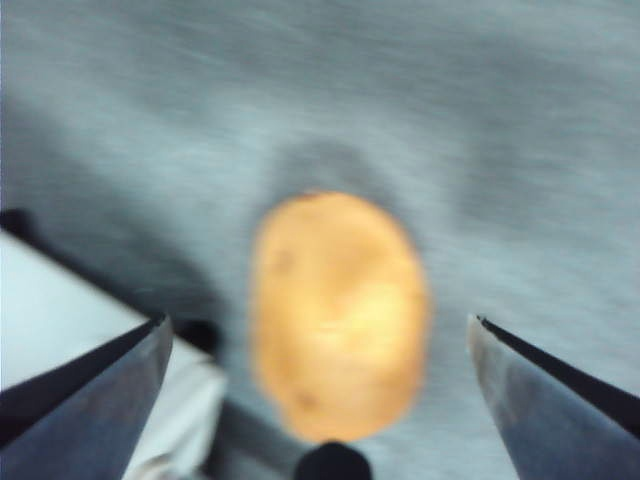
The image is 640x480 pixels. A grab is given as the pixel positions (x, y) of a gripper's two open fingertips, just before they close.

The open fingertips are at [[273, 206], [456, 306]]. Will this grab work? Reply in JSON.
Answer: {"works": true}

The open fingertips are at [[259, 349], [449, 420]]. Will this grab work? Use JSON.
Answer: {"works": true}

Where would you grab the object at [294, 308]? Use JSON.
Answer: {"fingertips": [[252, 285], [467, 339]]}

